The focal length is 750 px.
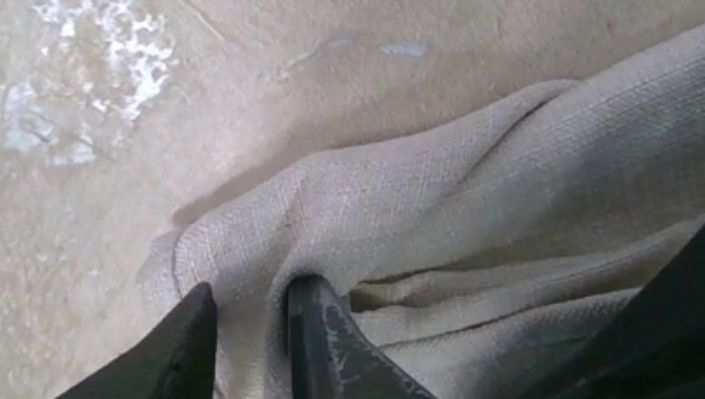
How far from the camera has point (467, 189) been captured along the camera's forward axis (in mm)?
152

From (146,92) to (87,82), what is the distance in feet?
0.046

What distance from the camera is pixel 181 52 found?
0.529 ft

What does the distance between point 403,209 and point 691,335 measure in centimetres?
5.8

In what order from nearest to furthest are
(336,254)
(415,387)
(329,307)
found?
(415,387) → (329,307) → (336,254)

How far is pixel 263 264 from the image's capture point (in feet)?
0.509

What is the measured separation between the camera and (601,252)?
15.9 centimetres

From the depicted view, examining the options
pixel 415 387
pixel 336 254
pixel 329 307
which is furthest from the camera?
pixel 336 254

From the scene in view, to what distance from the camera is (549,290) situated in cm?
15.9

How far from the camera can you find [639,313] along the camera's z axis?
0.124 meters

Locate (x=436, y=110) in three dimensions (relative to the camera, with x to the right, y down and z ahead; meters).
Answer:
(0.018, -0.019, 0.161)

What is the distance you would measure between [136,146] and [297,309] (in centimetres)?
5.5

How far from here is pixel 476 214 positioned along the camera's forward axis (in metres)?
0.153

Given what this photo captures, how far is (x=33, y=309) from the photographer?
18.0 cm

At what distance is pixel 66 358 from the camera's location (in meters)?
0.183

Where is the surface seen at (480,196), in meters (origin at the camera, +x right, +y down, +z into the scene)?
(0.025, -0.001, 0.152)

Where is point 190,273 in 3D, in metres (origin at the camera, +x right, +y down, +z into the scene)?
(-0.035, 0.016, 0.158)

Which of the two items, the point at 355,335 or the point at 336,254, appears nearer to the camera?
the point at 355,335

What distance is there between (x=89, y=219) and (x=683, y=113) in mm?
129

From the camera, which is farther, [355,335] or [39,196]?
[39,196]

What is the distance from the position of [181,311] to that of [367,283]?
49 mm

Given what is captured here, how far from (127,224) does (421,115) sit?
0.238 feet

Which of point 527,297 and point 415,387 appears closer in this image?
point 415,387
